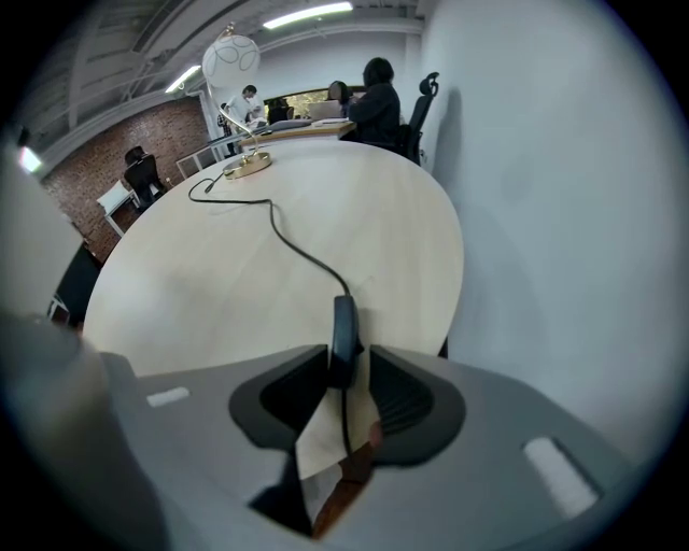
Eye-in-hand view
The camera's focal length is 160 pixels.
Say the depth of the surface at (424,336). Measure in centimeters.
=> 11.1 cm
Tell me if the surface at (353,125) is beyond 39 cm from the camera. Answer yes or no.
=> yes
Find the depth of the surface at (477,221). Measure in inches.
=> 21.1 in
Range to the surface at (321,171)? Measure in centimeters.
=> 31.2 cm
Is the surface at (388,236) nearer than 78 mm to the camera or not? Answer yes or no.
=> no
